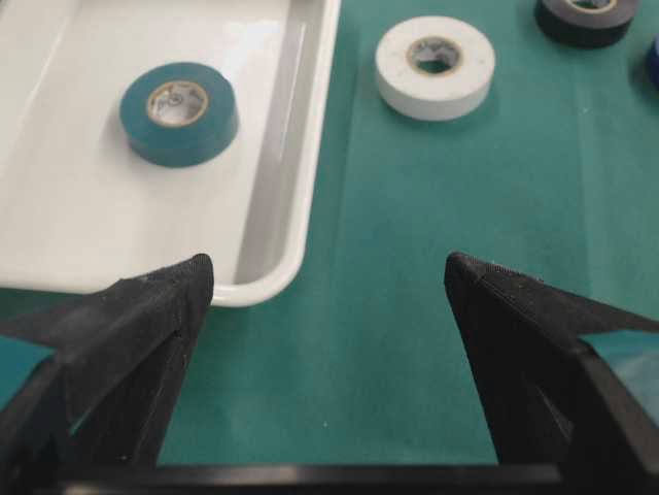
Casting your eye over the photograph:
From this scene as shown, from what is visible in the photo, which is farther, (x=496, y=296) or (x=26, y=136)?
(x=26, y=136)

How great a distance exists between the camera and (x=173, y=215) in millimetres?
388

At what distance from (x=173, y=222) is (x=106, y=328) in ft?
0.935

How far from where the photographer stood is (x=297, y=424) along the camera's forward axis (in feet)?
1.057

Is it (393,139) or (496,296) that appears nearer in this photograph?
(496,296)

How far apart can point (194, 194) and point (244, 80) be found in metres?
0.095

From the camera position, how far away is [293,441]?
1.043ft

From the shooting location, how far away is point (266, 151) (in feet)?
1.344

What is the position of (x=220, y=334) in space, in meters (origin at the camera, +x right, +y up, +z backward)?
(-0.052, -0.049, -0.348)

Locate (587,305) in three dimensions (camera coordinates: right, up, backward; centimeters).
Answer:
(4.9, -1.2, -11.9)

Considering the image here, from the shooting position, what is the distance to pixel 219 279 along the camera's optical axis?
14.39 inches

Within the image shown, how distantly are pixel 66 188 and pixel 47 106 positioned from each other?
72mm

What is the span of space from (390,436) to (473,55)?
245 millimetres

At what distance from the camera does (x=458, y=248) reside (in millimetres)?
370

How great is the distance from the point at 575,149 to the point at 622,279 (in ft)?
0.298

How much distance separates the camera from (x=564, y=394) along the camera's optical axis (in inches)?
3.99

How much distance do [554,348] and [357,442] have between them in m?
0.229

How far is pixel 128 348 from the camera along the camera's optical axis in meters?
0.111

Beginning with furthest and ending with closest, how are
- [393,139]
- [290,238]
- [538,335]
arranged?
[393,139] → [290,238] → [538,335]

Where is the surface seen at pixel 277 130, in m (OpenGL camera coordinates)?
(-0.027, 0.071, -0.418)

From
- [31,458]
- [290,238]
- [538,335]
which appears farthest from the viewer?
[290,238]

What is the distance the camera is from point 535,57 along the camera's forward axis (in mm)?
443

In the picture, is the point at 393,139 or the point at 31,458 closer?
the point at 31,458
